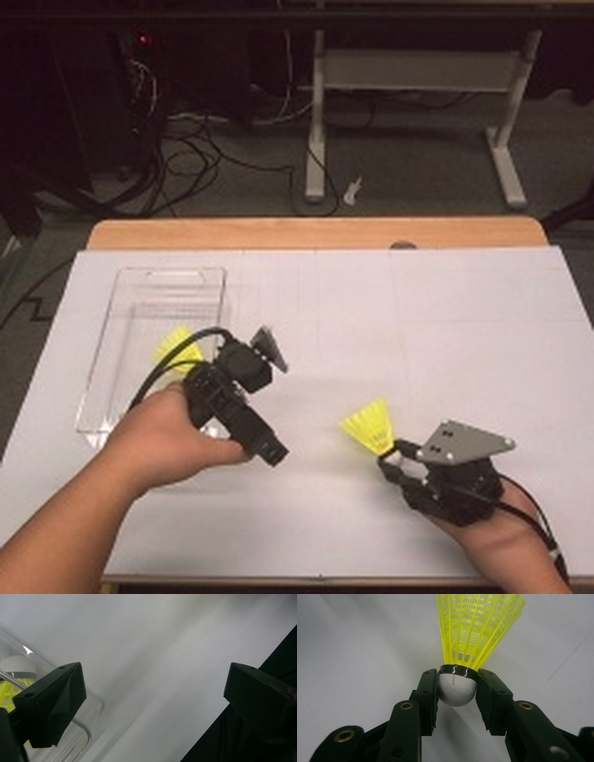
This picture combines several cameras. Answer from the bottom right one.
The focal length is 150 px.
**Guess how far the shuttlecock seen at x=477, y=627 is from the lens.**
Approximately 9.1 centimeters

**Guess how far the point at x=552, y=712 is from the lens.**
Approximately 13.1 centimeters

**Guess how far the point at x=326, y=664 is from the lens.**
Approximately 14.5 centimeters

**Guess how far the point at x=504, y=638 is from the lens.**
Approximately 17.8 centimeters

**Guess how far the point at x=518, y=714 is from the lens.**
Approximately 6.3 centimeters

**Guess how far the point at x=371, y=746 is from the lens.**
Approximately 6.2 centimeters

